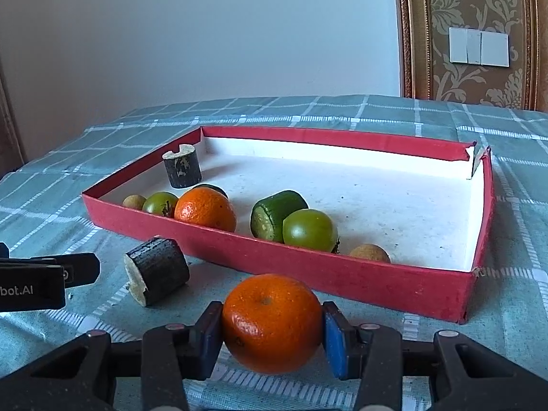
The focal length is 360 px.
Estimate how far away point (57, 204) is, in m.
0.374
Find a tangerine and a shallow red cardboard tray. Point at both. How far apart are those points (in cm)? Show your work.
Tangerine: pixel (271, 314), depth ≈ 12.1 cm
Shallow red cardboard tray: pixel (434, 293), depth ≈ 16.6 cm
Gap in the image plane ≈ 8.2 cm
Depth gap = 16.6 - 12.1 = 4.5 cm
Distance = √(gap in the image plane² + depth gap²) = √(8.2² + 4.5²) = 9.4 cm
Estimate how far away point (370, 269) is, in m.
0.175
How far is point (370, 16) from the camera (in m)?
0.752
